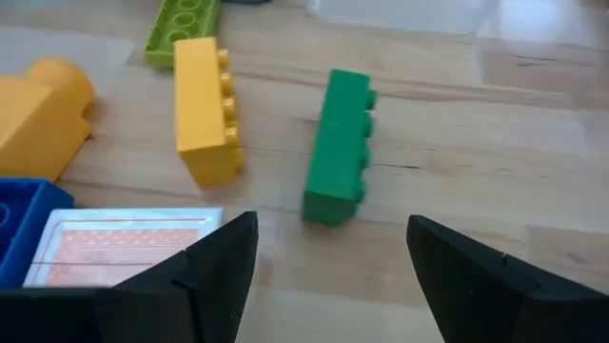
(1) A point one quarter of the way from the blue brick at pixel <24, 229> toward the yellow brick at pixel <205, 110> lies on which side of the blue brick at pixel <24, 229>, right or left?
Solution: right
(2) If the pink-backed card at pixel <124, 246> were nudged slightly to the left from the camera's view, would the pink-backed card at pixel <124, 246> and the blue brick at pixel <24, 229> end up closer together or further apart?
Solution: closer together
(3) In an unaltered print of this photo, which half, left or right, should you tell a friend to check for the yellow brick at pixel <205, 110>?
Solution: left
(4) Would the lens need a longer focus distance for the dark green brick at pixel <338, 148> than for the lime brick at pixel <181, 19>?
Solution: no
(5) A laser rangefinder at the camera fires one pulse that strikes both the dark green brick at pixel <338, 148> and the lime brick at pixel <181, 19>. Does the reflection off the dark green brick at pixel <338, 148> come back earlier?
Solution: yes
